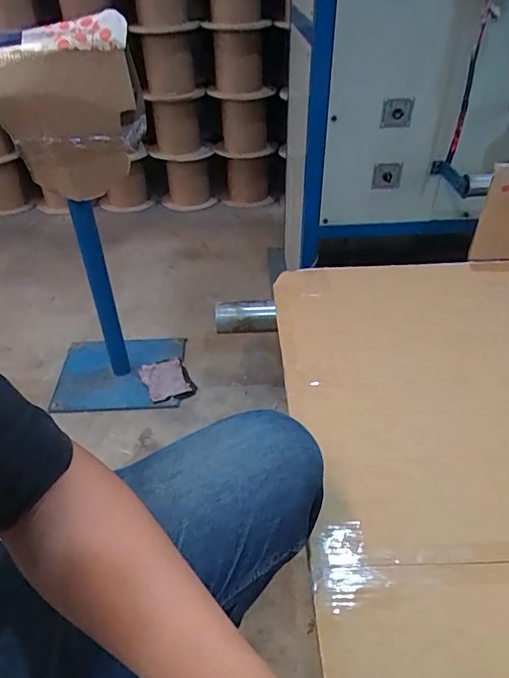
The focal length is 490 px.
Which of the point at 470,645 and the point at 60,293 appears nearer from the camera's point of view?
the point at 470,645

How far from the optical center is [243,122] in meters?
2.612

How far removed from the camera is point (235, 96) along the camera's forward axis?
2434 millimetres

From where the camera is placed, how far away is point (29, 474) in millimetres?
346

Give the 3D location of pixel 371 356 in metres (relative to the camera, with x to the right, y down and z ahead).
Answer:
(0.174, 0.027, 0.733)

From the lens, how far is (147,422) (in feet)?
5.354

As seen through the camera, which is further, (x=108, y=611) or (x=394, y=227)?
(x=394, y=227)

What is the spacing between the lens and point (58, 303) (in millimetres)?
2181

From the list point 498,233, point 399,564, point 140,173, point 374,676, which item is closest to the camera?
point 374,676

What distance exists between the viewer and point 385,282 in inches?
34.81

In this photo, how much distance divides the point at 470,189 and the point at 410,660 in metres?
1.317

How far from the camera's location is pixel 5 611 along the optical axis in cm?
37.6

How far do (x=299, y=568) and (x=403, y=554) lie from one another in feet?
2.370

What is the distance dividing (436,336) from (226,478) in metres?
0.465

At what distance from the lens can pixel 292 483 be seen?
0.456 metres

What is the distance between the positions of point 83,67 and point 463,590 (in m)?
1.264

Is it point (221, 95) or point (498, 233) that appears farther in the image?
point (221, 95)

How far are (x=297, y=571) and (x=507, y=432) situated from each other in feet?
2.358

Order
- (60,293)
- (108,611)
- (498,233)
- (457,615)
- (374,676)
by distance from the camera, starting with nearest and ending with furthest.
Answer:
1. (108,611)
2. (374,676)
3. (457,615)
4. (498,233)
5. (60,293)

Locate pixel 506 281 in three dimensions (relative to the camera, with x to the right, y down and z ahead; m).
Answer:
(0.447, -0.100, 0.888)

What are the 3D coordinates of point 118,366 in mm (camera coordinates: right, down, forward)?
(-508, 107, 1822)

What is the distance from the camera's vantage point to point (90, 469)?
0.373m

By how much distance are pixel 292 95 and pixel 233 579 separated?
7.271 ft
